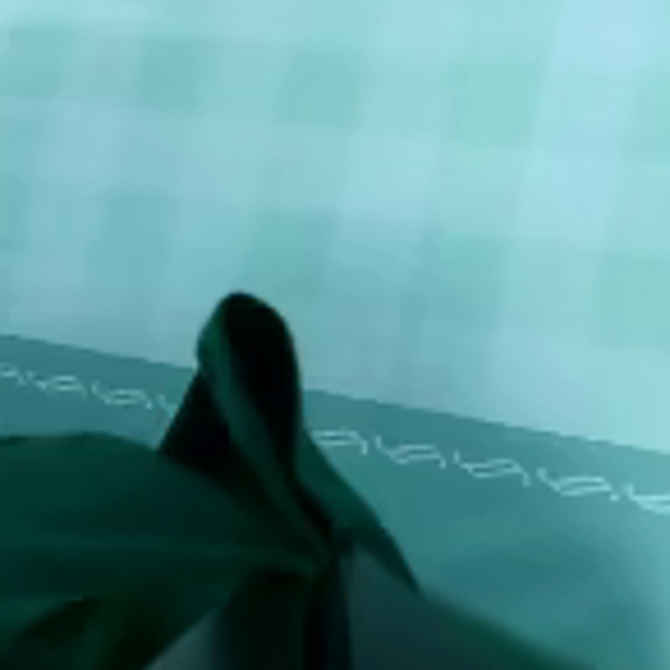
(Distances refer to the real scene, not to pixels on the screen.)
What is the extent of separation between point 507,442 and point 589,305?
6.5cm

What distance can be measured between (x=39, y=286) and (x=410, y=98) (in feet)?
0.64

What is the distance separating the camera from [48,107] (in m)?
0.52

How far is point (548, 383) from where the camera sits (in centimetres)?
43.0

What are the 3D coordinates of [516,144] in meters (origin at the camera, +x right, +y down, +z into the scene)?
(0.077, -0.081, 0.453)

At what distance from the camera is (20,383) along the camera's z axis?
0.49 metres

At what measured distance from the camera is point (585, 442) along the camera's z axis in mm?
422

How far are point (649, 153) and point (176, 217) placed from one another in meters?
0.21

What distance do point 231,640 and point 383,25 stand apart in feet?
1.25

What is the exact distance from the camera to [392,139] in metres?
0.47

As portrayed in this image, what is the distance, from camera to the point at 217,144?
0.49 metres

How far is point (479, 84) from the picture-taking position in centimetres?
46.2

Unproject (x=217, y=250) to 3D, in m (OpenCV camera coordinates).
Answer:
(-0.053, -0.039, 0.480)

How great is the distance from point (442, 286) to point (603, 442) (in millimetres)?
93

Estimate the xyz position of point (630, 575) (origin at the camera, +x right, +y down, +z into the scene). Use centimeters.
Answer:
(11.5, 9.4, 41.1)

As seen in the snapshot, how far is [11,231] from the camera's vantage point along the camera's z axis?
512mm

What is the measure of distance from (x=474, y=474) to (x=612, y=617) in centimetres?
7.7

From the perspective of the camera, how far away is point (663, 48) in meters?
0.44
